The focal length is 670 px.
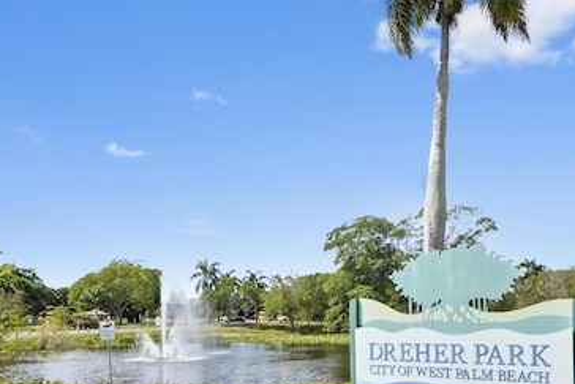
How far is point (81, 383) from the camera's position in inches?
1052

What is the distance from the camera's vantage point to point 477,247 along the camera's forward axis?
1039cm

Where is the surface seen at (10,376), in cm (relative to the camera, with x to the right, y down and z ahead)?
(-1212, 808, 2910)

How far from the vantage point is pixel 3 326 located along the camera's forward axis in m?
26.4

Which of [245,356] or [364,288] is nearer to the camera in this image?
[245,356]

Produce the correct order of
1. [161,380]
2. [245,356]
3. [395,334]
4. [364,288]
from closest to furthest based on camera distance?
[395,334] → [161,380] → [245,356] → [364,288]

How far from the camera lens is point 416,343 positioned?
35.2 feet

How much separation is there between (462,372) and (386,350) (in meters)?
1.29

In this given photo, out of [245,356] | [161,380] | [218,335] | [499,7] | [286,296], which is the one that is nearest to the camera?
[499,7]

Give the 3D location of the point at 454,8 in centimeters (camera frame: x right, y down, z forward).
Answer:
(363, -400, 1476)

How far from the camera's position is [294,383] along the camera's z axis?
25.5m

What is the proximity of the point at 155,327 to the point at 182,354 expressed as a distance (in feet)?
117

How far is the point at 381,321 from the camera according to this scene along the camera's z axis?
11.2 meters

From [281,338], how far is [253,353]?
1464 centimetres

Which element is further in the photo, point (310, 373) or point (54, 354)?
point (54, 354)

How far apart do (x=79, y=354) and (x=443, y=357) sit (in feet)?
121

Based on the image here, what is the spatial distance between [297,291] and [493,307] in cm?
3174

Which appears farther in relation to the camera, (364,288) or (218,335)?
(218,335)

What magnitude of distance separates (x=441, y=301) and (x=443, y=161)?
4.14 m

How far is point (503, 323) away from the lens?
9922mm

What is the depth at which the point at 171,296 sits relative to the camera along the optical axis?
46.4 metres

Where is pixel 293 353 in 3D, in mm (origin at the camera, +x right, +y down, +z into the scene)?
(321, 9987, 41841)

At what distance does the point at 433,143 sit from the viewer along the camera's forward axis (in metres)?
14.2
